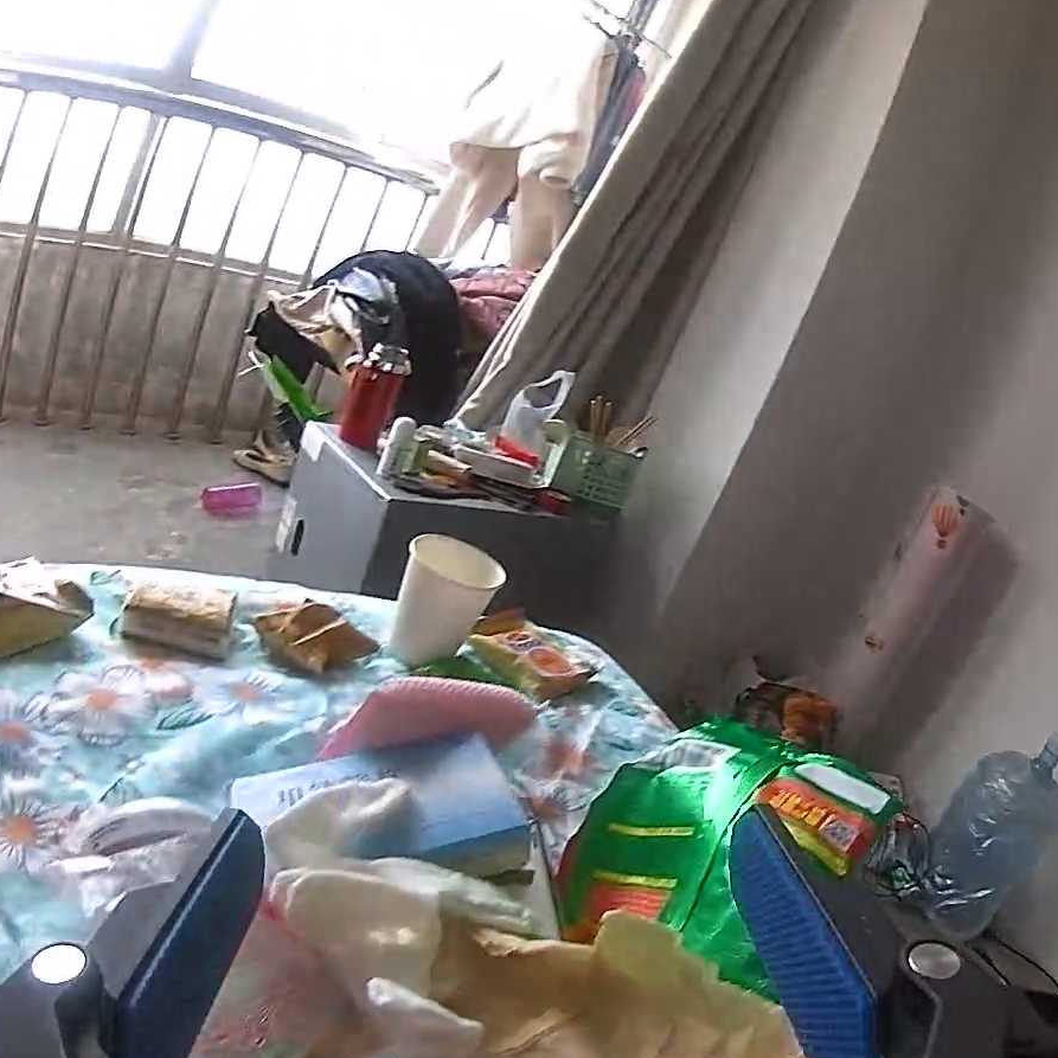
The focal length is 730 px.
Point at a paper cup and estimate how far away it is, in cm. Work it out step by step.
Pixel: (441, 594)
Edges: (399, 594), (482, 613)
Size in the image = √((482 − 399)² + (613 − 594)²) = 85 px
Actual size ≈ 6.1 cm
Depth = focal length × actual size / size in the image = 730 × 6.1 / 85 = 52.4 cm
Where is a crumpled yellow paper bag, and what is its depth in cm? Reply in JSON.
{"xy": [636, 1027], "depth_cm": 25.1}
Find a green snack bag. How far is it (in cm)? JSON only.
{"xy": [674, 828], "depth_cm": 34.7}
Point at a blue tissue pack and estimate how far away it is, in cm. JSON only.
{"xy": [424, 794], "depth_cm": 33.1}
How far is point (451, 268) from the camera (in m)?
1.834
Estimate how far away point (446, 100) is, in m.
1.917
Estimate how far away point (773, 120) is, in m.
1.243
